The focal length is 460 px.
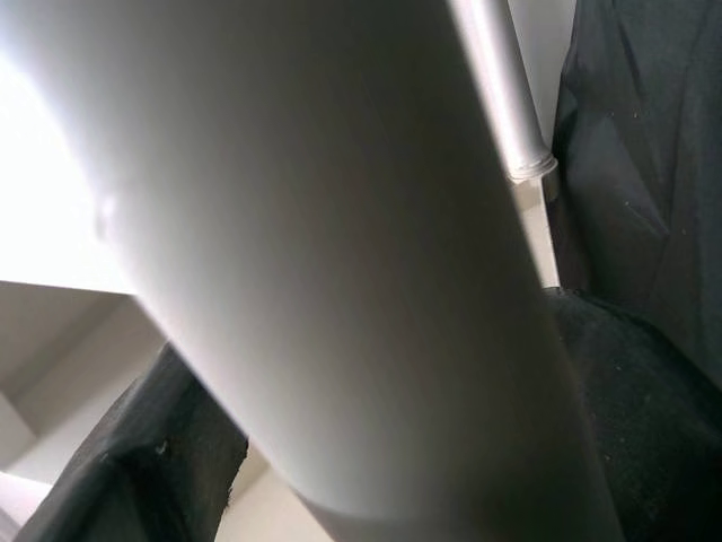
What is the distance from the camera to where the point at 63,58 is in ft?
0.170

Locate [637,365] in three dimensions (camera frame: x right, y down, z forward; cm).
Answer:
(3.9, 1.4, 6.5)

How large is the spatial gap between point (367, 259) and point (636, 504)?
0.160ft

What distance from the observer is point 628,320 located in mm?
72

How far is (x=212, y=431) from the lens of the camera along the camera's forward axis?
65 millimetres

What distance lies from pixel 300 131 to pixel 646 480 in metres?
0.062

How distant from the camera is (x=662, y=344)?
0.221ft

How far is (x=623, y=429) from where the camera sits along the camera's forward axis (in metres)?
0.062

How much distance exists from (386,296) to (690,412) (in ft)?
0.138

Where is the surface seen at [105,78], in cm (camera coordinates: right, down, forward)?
(-2.8, -2.1, 5.1)

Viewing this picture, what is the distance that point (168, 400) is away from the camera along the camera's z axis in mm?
62

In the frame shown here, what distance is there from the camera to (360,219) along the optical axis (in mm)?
54

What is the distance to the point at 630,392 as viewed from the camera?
0.063m

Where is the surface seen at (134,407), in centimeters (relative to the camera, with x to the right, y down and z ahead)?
(-3.0, 1.9, 6.1)

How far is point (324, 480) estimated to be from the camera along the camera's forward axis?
0.204 feet

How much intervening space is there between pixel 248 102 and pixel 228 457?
0.168 feet
